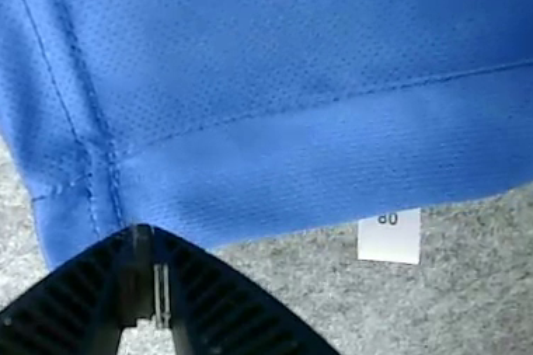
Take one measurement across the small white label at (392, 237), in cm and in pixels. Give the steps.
Physical span ≈ 1.6 cm
Endpoints: (356, 237), (421, 237)
Span in pixels = 421 − 356 = 65 px
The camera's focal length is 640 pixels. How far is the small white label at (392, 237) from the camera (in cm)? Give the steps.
Depth = focal length × physical span / span in pixels = 640 × 1.6 / 65 = 15.8 cm
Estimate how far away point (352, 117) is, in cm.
13.6
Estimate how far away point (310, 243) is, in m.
0.159
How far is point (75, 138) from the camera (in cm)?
13.9
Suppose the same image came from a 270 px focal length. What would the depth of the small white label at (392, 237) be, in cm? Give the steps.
Depth = focal length × physical span / span in pixels = 270 × 1.6 / 65 = 6.6 cm
